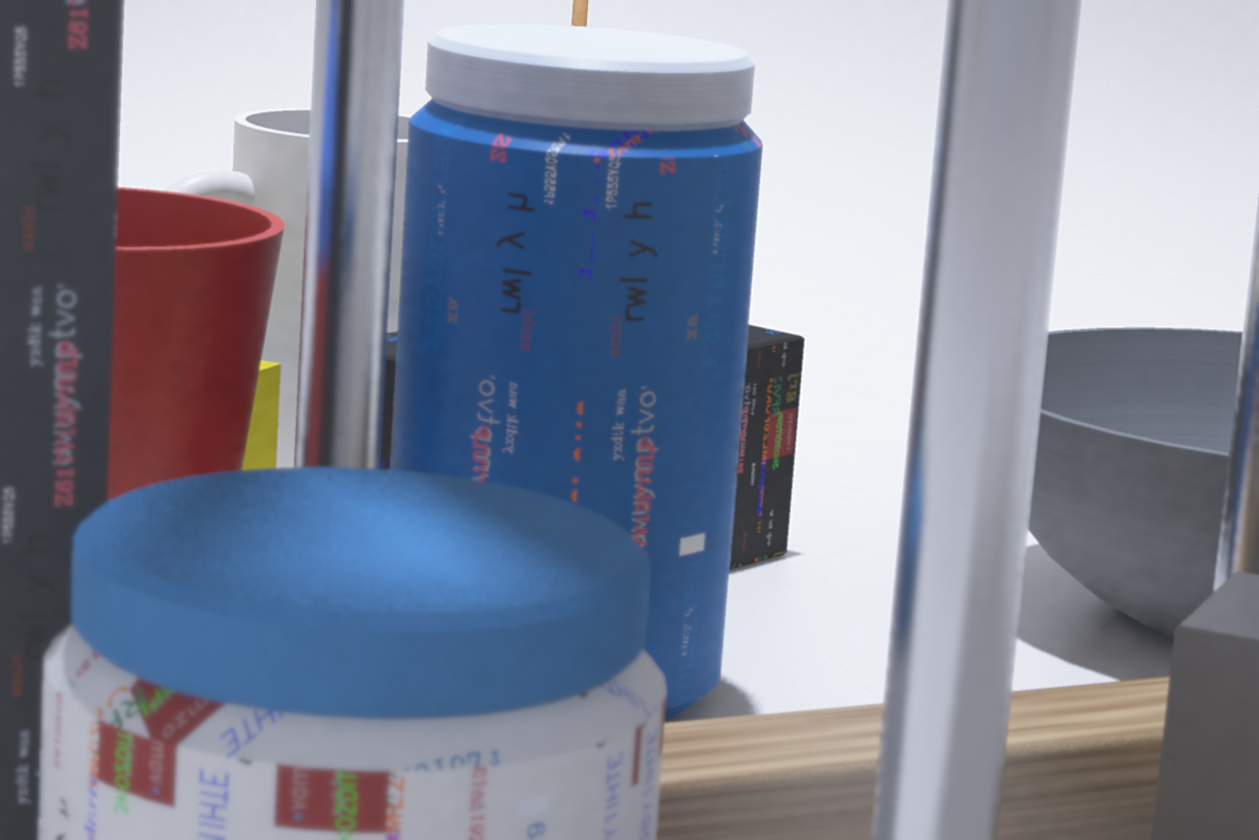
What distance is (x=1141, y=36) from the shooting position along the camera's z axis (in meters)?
2.547

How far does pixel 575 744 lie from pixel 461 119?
283mm

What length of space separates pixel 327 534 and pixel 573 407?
23.7 cm

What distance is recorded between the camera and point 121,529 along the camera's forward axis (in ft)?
1.439

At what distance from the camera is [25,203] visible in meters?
0.454

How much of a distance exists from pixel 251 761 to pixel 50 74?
0.361ft

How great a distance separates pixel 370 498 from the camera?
0.466 m

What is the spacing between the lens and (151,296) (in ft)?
2.212

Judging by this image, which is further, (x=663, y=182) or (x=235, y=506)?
(x=663, y=182)

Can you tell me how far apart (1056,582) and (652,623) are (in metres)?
0.197

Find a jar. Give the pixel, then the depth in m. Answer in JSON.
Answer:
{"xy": [351, 665], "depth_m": 0.407}

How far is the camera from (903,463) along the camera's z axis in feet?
3.232

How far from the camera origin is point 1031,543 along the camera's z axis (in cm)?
89.8

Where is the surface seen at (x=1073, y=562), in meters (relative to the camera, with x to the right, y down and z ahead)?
(0.115, 0.037, 0.799)

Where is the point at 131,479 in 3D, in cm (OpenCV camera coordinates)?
(-11.1, 1.3, 68.8)

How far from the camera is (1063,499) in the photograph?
30.71 inches

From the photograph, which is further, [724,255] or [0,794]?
[724,255]

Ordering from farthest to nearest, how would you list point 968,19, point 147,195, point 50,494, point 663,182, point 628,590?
point 147,195 > point 663,182 > point 50,494 > point 628,590 > point 968,19
